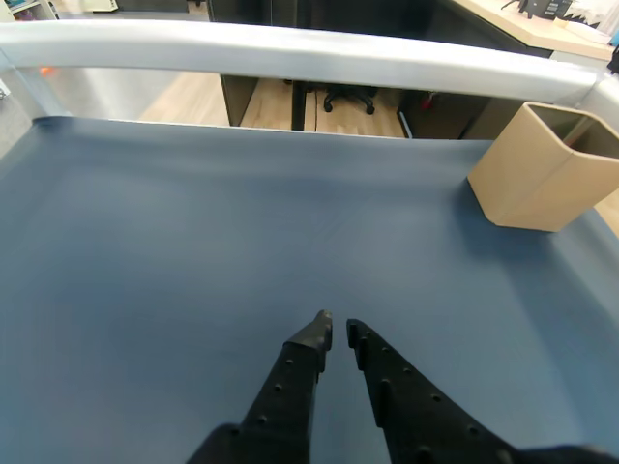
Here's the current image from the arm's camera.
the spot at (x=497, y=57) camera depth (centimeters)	23
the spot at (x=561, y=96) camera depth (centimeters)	24
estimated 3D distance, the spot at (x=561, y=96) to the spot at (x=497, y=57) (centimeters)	8
